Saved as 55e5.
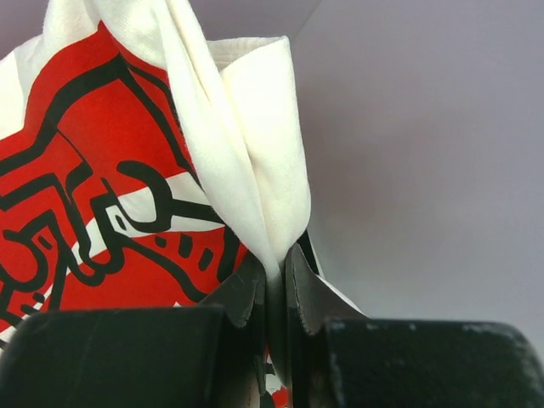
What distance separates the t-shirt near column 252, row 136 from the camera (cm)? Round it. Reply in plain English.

The t-shirt near column 252, row 136 lies at roughly 12cm from the camera.

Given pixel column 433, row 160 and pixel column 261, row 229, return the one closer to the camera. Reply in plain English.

Between pixel column 433, row 160 and pixel column 261, row 229, the one that comes first in depth is pixel column 261, row 229.

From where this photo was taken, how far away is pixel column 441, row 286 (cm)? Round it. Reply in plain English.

The scene depth at pixel column 441, row 286 is 26cm.

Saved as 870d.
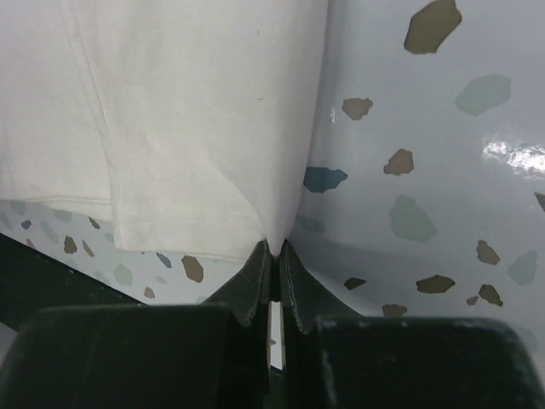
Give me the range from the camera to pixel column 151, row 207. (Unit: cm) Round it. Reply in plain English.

Pixel column 151, row 207 sits 17cm from the camera.

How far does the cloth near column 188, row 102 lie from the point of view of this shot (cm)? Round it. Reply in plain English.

The distance from the camera to the cloth near column 188, row 102 comes out to 14cm.

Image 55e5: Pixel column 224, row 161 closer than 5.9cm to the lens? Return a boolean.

false

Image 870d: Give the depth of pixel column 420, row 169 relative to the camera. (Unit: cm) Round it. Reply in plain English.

The image puts pixel column 420, row 169 at a depth of 11cm.

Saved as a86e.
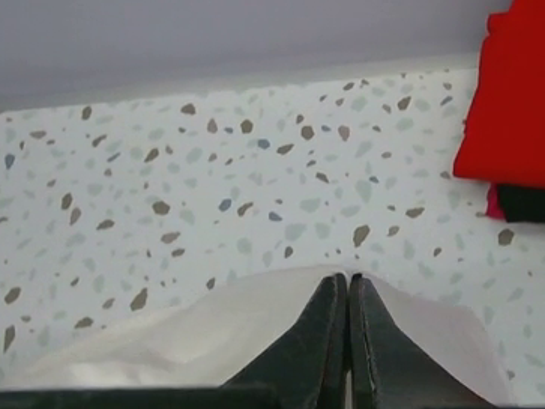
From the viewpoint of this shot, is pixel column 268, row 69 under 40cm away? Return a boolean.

false

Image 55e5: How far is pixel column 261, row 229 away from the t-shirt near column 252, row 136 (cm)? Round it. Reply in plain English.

Measured in 3D, the distance from pixel column 261, row 229 to the t-shirt near column 252, row 136 is 3cm.

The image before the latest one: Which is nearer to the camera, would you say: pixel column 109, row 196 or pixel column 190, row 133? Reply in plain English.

Comparing pixel column 109, row 196 with pixel column 190, row 133, the nearer to the camera is pixel column 190, row 133.

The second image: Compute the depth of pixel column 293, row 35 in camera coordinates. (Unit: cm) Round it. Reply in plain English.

The z-distance from the camera to pixel column 293, row 35 is 11cm.

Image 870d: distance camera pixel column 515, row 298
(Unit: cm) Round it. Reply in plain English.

The distance from the camera to pixel column 515, row 298 is 12cm.

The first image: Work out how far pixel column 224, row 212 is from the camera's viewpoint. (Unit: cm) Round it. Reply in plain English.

The distance from the camera to pixel column 224, row 212 is 11cm.

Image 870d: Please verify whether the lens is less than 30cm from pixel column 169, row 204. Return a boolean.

true

